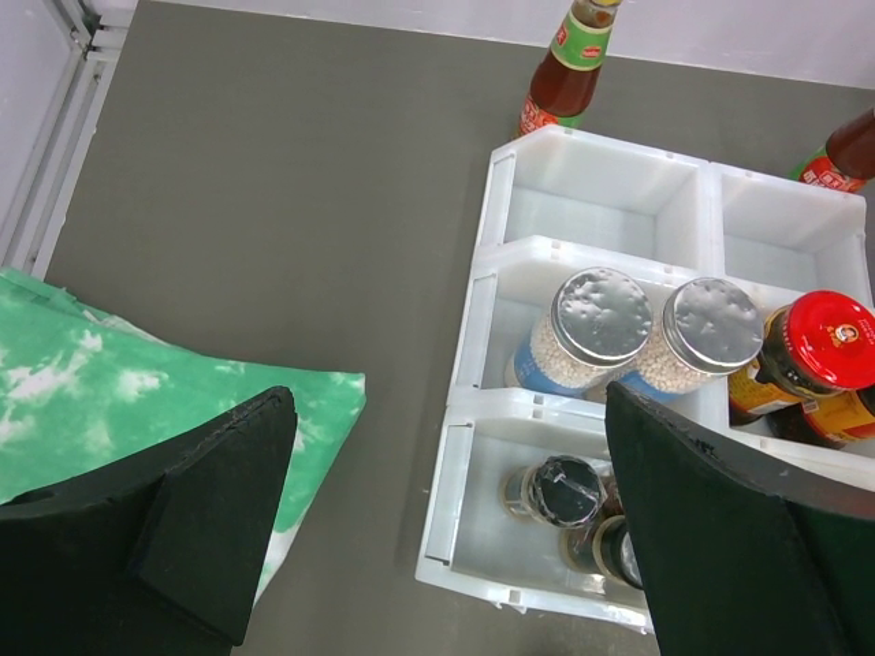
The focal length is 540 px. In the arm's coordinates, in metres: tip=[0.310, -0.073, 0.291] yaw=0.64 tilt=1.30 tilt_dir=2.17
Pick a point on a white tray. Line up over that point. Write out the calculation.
White tray: at (576, 201)
Spot straight below the gripper: (401, 504)
Offset right in the picture ≈ 0.157 m
Offset up in the picture ≈ 0.280 m
Picture right, in the arm's axes = (cos(yaw), sin(yaw)) = (cos(0.64), sin(0.64)) = (0.802, 0.597)
Picture up, in the arm's axes = (-sin(yaw), cos(yaw)) = (-0.597, 0.802)
Move = offset right × picture right + offset up × picture up = 0.157 × (0.802, 0.597) + 0.280 × (-0.597, 0.802) = (-0.041, 0.318) m
Goal = tip + move = (0.310, -0.073) + (-0.041, 0.318) = (0.269, 0.245) m
Distance to move = √((-0.041)² + 0.318²) = 0.321 m
Lined up to begin with (within 0.02 m)? 0.321 ≥ 0.02, so no
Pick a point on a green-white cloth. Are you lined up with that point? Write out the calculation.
Green-white cloth: at (96, 390)
Spot straight below the gripper: (401, 504)
Offset right in the picture ≈ -0.215 m
Offset up in the picture ≈ 0.068 m
Picture right, in the arm's axes = (cos(yaw), sin(yaw)) = (cos(0.64), sin(0.64)) = (0.802, 0.597)
Picture up, in the arm's axes = (-sin(yaw), cos(yaw)) = (-0.597, 0.802)
Move = offset right × picture right + offset up × picture up = -0.215 × (0.802, 0.597) + 0.068 × (-0.597, 0.802) = (-0.213, -0.074) m
Goal = tip + move = (0.310, -0.073) + (-0.213, -0.074) = (0.097, -0.147) m
Distance to move = √((-0.213)² + (-0.074)²) = 0.225 m
Lined up (within 0.02 m)? 0.225 ≥ 0.02, so no
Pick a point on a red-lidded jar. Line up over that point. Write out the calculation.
Red-lidded jar: at (815, 356)
Spot straight below the gripper: (401, 504)
Offset right in the picture ≈ 0.243 m
Offset up in the picture ≈ 0.075 m
Picture right, in the arm's axes = (cos(yaw), sin(yaw)) = (cos(0.64), sin(0.64)) = (0.802, 0.597)
Picture up, in the arm's axes = (-sin(yaw), cos(yaw)) = (-0.597, 0.802)
Move = offset right × picture right + offset up × picture up = 0.243 × (0.802, 0.597) + 0.075 × (-0.597, 0.802) = (0.150, 0.205) m
Goal = tip + move = (0.310, -0.073) + (0.150, 0.205) = (0.460, 0.132) m
Distance to move = √(0.150² + 0.205²) = 0.254 m
Lined up to begin with (within 0.02 m)? 0.254 ≥ 0.02, so no
